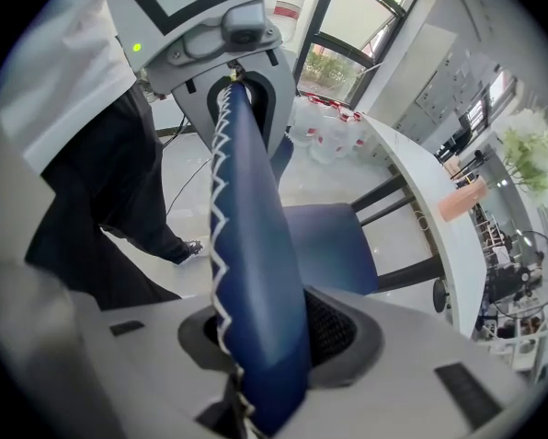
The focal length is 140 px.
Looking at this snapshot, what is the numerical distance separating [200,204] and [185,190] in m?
0.197

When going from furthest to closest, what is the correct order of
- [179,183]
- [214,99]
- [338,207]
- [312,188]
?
[312,188] > [179,183] > [338,207] > [214,99]

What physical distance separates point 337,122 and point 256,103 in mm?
1268

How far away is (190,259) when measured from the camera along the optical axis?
755mm

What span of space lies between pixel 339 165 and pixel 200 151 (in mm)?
1444

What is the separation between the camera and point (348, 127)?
99.1 centimetres

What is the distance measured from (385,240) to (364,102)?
5.671 ft

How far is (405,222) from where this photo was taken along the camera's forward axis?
1.222 metres

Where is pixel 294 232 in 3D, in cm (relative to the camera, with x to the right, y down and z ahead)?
(7.2, 4.5, 47.4)

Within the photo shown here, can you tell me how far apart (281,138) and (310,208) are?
41.5 centimetres

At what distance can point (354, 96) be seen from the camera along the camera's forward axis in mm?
1300

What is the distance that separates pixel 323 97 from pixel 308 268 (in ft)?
6.459

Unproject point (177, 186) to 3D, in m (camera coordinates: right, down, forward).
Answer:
(-0.749, -0.252, 0.948)

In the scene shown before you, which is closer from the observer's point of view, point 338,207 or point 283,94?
point 283,94

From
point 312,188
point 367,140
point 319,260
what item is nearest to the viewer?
point 319,260

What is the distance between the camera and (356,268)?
0.464m

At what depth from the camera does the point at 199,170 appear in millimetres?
1051

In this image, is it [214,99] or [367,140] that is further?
[367,140]

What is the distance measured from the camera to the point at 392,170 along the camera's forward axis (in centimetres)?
163.0

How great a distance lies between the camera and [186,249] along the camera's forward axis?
0.669 m

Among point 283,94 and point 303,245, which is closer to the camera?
point 283,94

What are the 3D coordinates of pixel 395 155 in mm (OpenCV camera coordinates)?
(299, -156, 252)

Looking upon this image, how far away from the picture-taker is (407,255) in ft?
3.392
